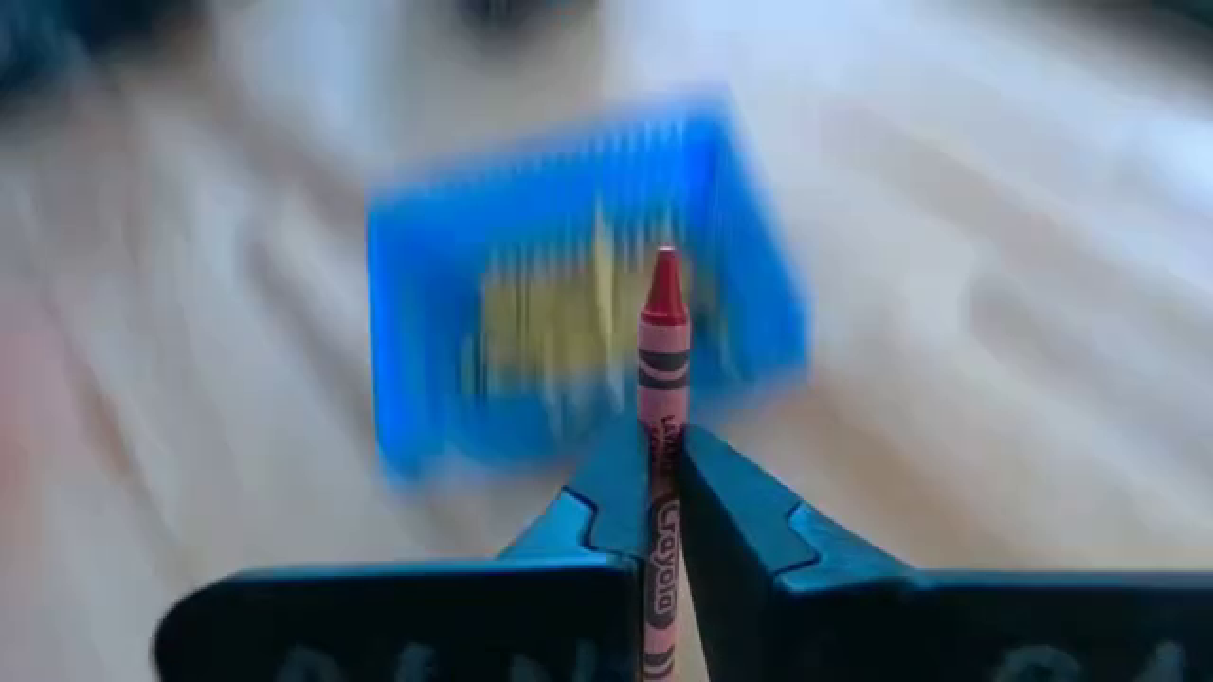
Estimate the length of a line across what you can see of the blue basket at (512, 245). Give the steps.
True size ≈ 14.9 cm
Edge pixels: (374, 352), (770, 229)
Size in pixels = √((770 − 374)² + (352 − 229)²) = 415 px
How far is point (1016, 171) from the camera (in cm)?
27.2
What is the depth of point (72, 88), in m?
0.391
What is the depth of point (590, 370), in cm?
25.3
